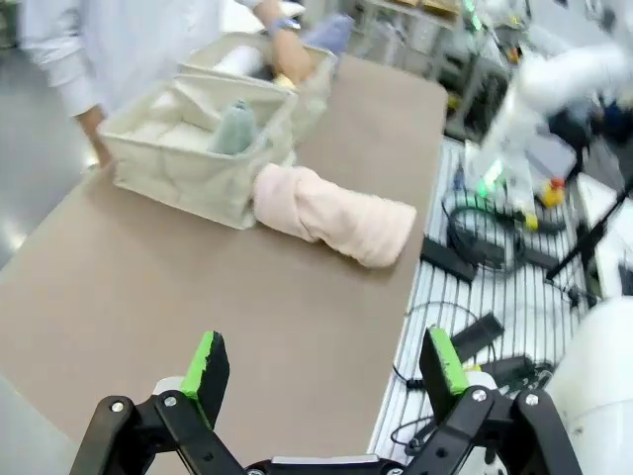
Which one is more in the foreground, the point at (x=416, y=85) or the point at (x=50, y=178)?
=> The point at (x=416, y=85).
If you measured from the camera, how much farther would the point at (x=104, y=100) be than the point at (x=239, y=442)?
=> 0.299 metres.
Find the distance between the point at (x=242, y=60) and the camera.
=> 0.730 metres.
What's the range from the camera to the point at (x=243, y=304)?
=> 0.472 metres.
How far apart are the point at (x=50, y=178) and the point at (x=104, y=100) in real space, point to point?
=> 1.539 metres.
